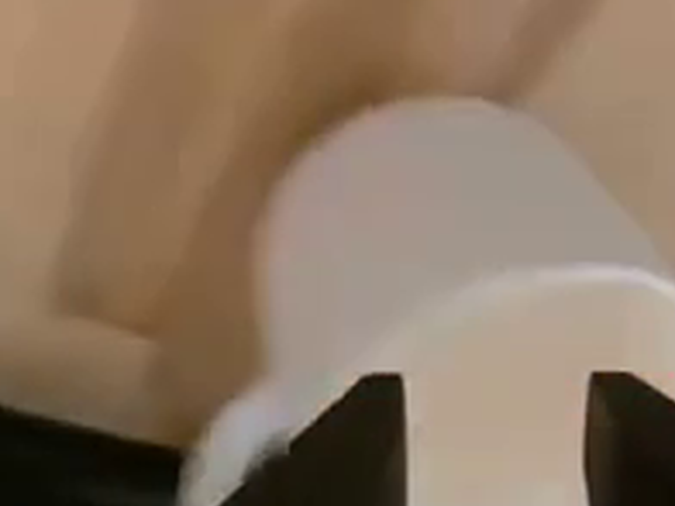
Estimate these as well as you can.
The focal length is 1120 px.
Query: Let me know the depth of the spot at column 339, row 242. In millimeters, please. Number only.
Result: 225
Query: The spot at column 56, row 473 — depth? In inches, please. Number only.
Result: 11.3
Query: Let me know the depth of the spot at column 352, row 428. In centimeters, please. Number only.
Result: 9.1
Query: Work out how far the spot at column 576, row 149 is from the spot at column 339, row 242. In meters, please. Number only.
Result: 0.085
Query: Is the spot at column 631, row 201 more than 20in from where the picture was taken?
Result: no
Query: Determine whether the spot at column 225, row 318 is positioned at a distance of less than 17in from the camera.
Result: yes
